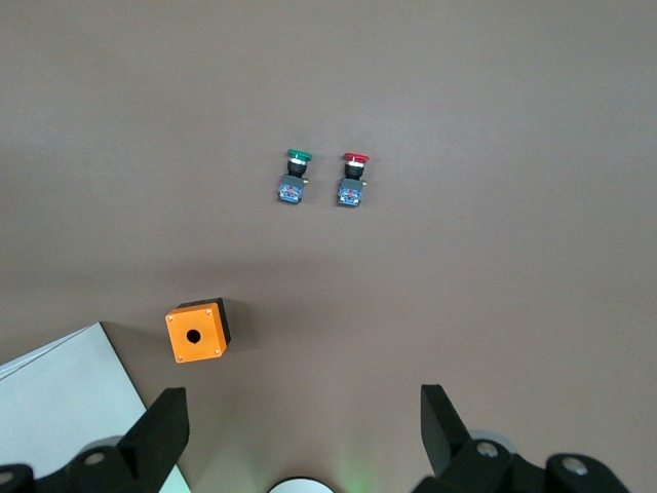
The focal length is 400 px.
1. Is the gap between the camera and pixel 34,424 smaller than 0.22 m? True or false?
False
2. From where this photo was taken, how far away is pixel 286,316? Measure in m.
About 0.665 m.
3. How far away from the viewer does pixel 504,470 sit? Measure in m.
I'd say 0.097 m.
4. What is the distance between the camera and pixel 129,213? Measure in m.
Somewhere near 0.636 m.
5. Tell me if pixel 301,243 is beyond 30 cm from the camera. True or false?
True
